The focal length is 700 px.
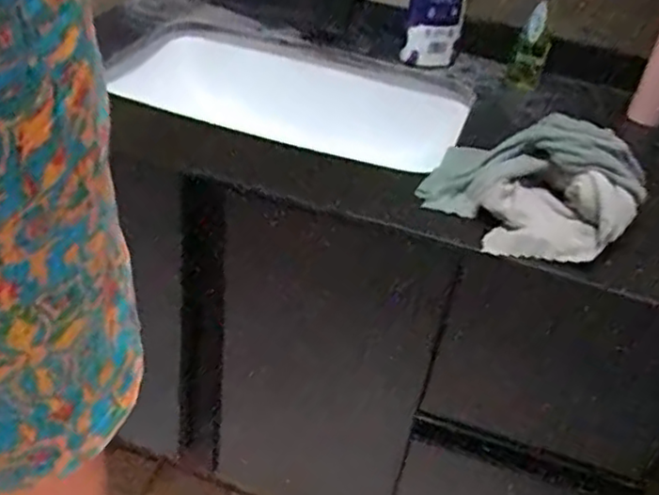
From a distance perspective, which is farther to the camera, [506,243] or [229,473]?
[229,473]

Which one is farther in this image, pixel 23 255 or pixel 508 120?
pixel 508 120

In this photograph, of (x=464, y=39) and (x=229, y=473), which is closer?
(x=464, y=39)

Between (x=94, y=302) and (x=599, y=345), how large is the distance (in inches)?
24.42

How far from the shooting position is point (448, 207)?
743mm

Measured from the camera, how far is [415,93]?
3.156 ft

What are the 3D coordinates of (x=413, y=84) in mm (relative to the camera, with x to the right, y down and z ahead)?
(118, -230, 993)

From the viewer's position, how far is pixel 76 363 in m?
0.250

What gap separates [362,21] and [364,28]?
13 millimetres

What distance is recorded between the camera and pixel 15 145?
0.617 ft

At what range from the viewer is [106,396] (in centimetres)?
27.4

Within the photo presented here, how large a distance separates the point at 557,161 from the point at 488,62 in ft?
1.162

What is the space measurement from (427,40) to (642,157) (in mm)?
409

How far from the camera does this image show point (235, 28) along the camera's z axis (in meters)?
1.090

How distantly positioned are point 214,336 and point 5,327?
861mm

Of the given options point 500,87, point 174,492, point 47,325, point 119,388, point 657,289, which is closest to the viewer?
point 47,325

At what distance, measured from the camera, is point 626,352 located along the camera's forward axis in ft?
2.413

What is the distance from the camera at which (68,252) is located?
226 millimetres

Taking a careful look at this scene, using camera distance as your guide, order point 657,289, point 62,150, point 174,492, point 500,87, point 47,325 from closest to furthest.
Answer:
point 62,150 < point 47,325 < point 657,289 < point 500,87 < point 174,492

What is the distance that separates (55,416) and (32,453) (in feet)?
0.052

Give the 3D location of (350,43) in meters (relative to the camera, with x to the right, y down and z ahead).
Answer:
(0.034, -0.339, 1.167)

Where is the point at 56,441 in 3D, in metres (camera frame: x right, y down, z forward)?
(-0.101, 0.072, 0.254)

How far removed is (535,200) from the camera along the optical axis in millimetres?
697
